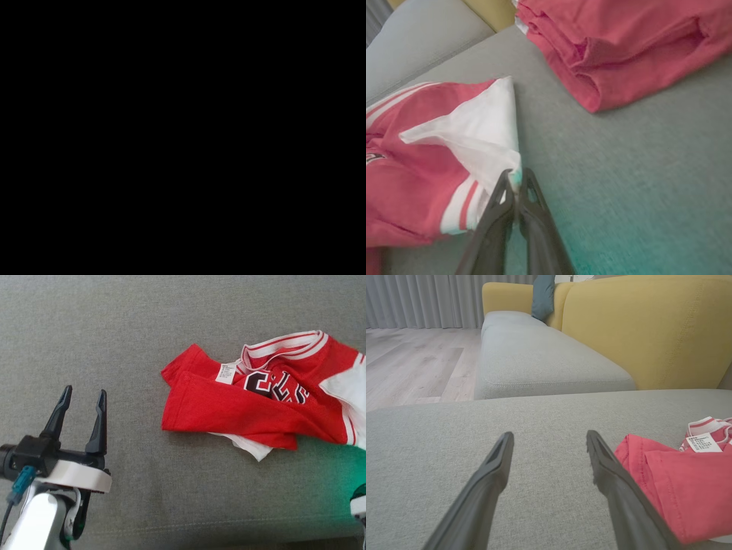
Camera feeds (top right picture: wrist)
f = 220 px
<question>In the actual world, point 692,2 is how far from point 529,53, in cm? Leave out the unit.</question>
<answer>14.7</answer>
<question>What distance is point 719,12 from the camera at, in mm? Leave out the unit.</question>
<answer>159</answer>
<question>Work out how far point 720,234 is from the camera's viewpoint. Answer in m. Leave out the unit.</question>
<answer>0.104</answer>
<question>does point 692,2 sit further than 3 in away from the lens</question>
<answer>Yes.</answer>
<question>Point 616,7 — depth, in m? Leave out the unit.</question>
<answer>0.182</answer>
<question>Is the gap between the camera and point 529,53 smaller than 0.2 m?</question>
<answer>No.</answer>
